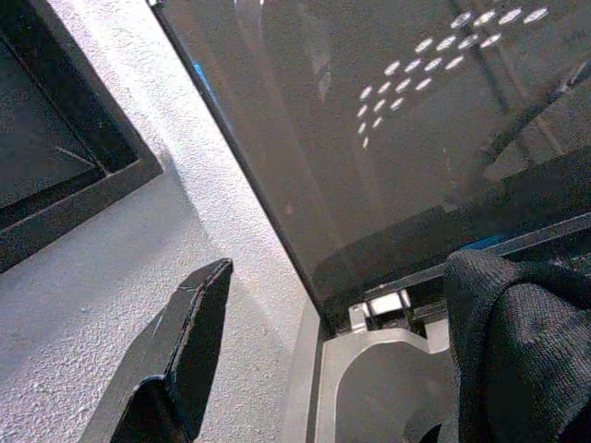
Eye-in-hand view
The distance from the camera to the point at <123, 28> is 39 cm.
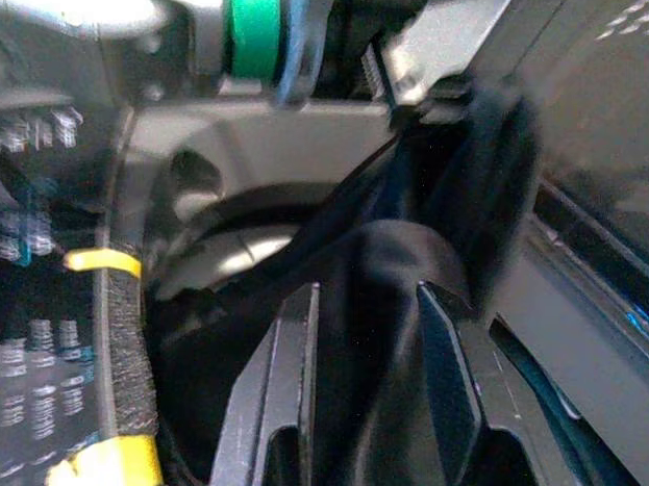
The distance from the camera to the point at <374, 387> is 11 cm.
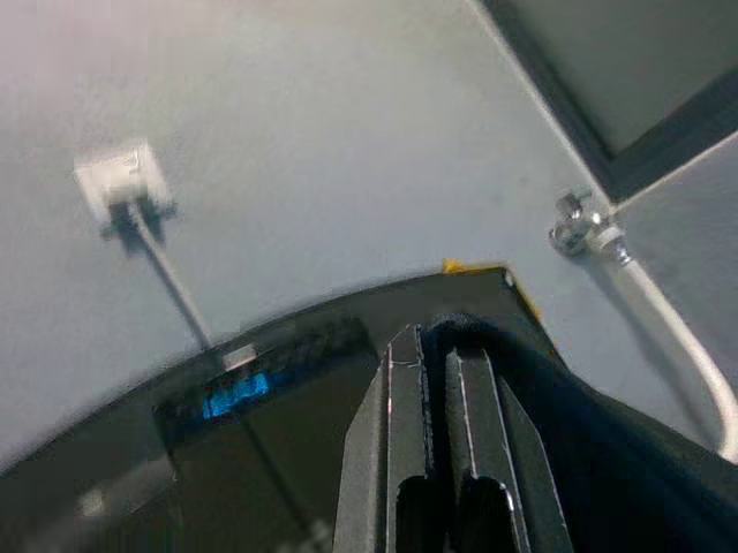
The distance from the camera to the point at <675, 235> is 60 cm.
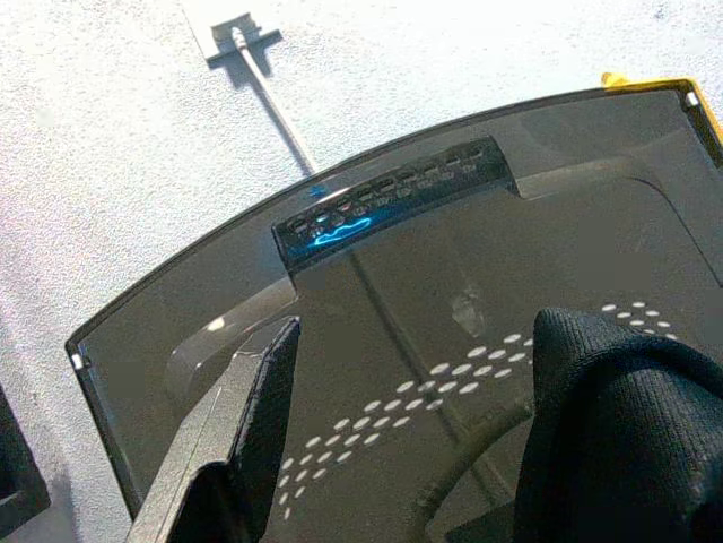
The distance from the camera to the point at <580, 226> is 28 cm.
